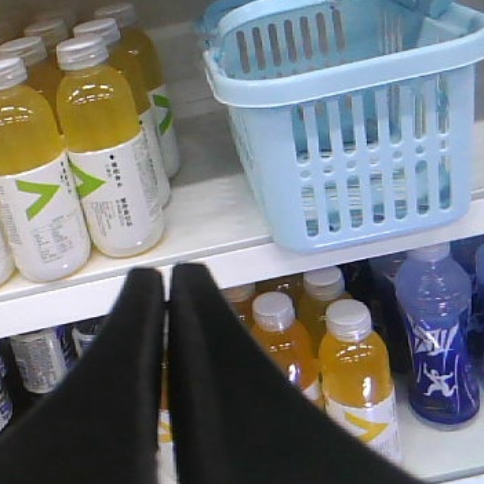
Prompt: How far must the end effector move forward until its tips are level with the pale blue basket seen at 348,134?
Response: 34.7 cm

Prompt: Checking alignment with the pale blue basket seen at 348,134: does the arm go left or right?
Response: right

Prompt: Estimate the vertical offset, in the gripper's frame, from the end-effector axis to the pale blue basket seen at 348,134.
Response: 10.0 cm down

